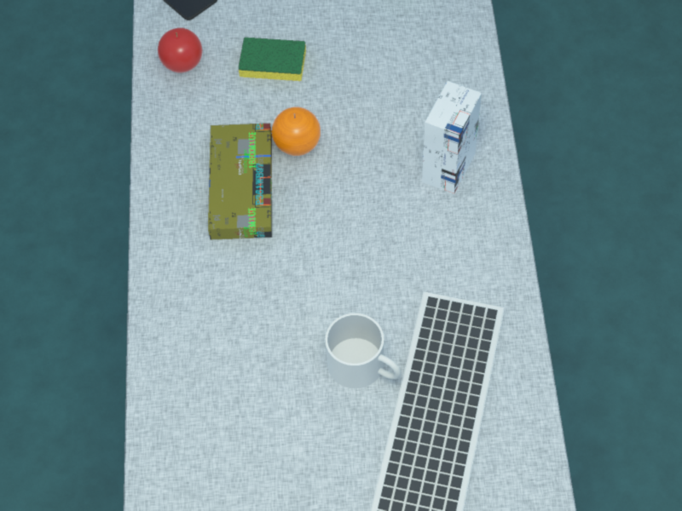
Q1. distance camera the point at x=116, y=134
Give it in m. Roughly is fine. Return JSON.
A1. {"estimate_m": 3.3}

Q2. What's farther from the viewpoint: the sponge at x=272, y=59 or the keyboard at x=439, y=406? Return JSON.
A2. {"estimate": "sponge"}

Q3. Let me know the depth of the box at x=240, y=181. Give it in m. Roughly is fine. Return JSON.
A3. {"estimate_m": 2.2}

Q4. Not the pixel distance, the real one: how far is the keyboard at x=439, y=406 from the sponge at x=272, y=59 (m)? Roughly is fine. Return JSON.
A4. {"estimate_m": 0.7}

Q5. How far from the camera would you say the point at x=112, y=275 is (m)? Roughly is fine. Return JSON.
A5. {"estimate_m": 3.1}

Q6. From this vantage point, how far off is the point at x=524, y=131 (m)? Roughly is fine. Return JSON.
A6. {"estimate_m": 3.2}

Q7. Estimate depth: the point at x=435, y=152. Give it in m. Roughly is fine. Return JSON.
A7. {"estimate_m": 2.1}

